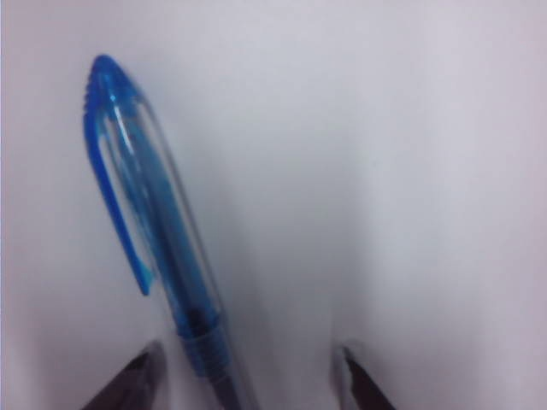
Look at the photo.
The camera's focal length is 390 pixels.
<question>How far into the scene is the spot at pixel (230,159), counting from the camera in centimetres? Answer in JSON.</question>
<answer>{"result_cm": 8.5}</answer>
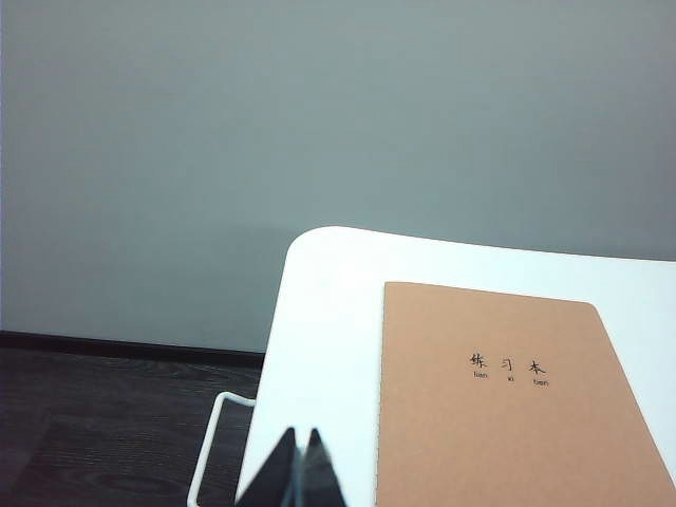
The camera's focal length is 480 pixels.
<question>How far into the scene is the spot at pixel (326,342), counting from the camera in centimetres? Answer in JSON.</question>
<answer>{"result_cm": 36.3}</answer>
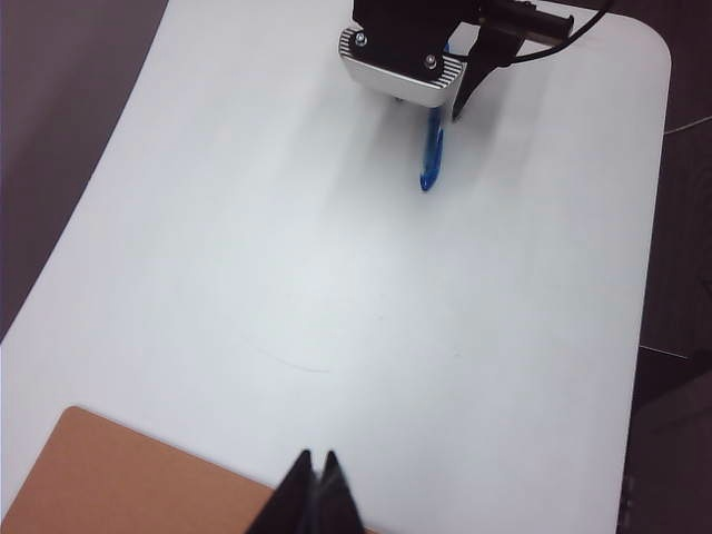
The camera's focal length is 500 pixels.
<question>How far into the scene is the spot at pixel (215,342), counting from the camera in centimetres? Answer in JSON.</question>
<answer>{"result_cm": 36.4}</answer>
